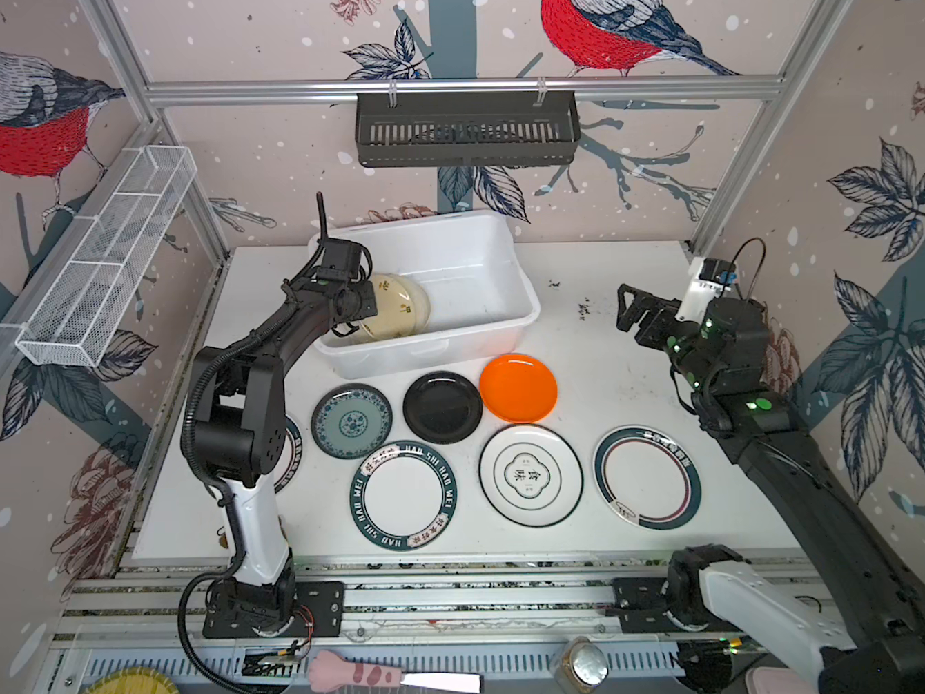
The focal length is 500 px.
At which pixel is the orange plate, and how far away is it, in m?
(516, 387), 0.978 m
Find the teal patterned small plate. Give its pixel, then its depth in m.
(366, 433), 0.928 m
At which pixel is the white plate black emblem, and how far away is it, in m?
(530, 475), 0.875 m
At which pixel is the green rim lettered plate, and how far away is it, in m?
(404, 487), 0.860 m
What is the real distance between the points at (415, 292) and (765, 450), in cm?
74.5
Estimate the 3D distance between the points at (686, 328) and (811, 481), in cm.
22.9
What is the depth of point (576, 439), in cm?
91.8
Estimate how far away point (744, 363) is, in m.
0.563
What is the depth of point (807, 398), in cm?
92.3
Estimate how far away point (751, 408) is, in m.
0.547
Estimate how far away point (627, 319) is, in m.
0.701
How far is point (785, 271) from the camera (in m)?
0.950
